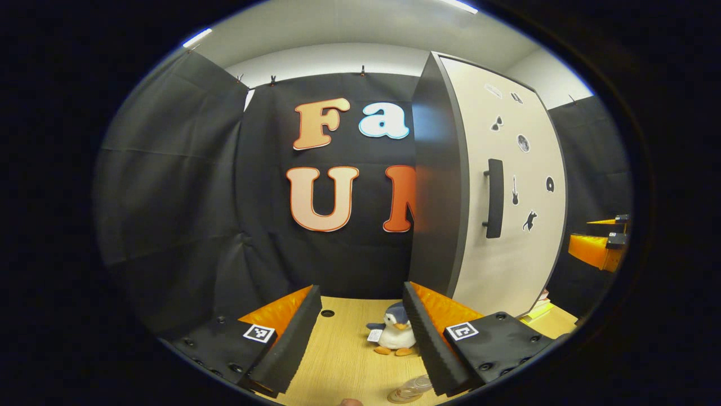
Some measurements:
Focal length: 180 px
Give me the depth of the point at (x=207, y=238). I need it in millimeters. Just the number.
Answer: 548
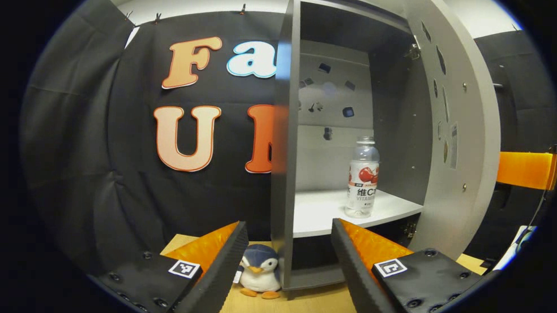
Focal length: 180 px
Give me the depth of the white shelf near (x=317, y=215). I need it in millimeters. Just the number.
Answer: 372
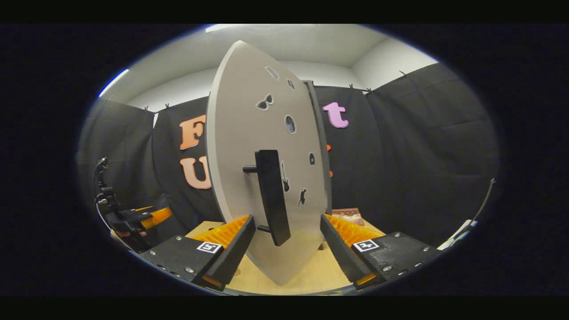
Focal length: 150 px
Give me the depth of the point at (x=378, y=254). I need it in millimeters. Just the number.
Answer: 43
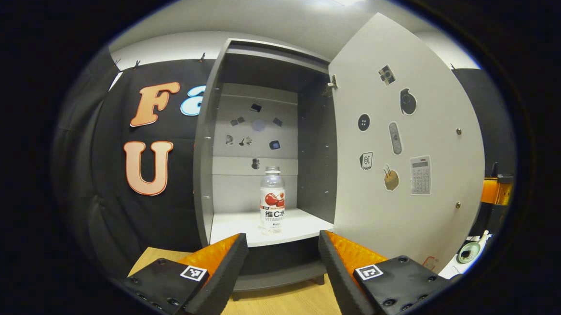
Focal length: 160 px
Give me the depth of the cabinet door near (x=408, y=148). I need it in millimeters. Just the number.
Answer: 216
